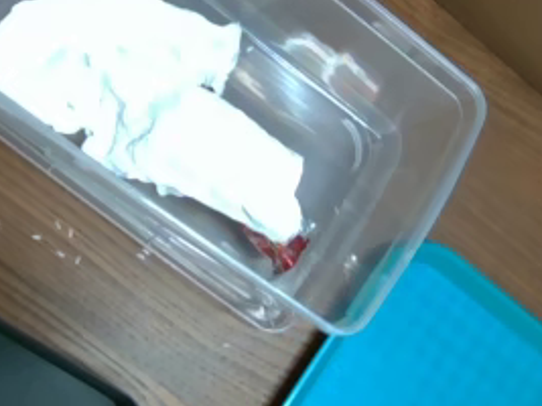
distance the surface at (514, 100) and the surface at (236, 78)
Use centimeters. It's about 24 centimeters.
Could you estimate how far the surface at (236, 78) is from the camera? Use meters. Roughly 0.49 meters.
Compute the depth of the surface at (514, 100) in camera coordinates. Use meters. Its depth is about 0.59 meters.
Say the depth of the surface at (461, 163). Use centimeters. I'd estimate 43 centimeters.
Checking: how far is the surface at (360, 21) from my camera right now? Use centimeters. The depth is 44 centimeters.
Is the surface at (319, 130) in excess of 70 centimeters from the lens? Nope
